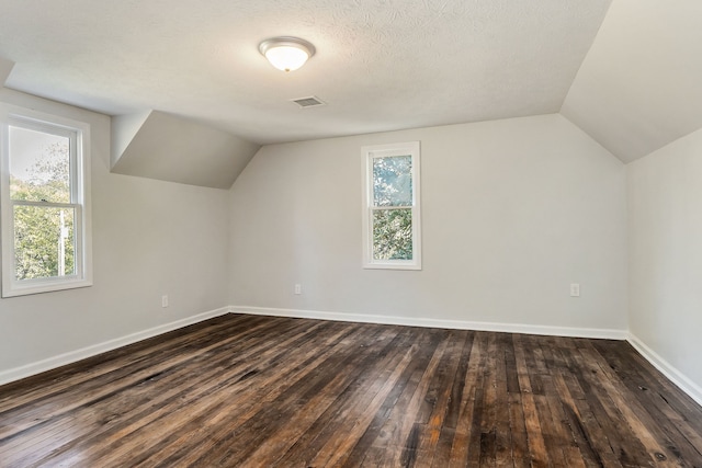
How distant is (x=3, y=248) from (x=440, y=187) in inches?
165

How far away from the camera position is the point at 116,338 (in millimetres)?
3932

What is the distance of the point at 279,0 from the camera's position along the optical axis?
79.1 inches

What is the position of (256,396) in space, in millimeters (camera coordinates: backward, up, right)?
(-2719, -1155, -675)

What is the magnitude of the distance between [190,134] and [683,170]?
15.0ft

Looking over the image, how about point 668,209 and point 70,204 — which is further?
point 70,204

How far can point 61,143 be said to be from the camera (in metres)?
3.59

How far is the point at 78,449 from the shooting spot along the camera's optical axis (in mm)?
2057

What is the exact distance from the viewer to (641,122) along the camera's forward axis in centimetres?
295

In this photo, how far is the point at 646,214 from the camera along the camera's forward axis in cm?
345

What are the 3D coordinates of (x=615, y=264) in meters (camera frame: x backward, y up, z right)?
(-3.96, -0.32, 2.75)

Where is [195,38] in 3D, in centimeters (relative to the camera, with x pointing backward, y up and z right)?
(-240, 123, -98)

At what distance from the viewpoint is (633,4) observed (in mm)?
1929

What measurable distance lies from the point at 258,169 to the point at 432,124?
2.51m

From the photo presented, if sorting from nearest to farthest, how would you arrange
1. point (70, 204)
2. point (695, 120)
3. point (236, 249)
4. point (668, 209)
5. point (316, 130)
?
point (695, 120)
point (668, 209)
point (70, 204)
point (316, 130)
point (236, 249)

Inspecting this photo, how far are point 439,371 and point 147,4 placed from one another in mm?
3177

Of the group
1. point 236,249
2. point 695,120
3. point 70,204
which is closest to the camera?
point 695,120

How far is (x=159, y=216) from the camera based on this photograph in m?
4.51

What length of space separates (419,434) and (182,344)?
282 cm

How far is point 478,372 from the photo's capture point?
312cm

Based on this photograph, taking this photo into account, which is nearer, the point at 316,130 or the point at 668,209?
the point at 668,209

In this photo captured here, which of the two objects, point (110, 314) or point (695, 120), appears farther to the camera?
point (110, 314)

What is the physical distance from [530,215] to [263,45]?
10.7 feet
